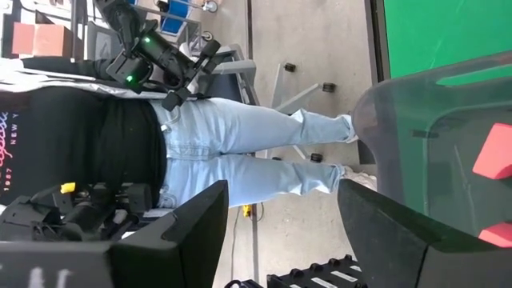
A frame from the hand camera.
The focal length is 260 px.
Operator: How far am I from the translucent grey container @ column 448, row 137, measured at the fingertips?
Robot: 15.2 cm
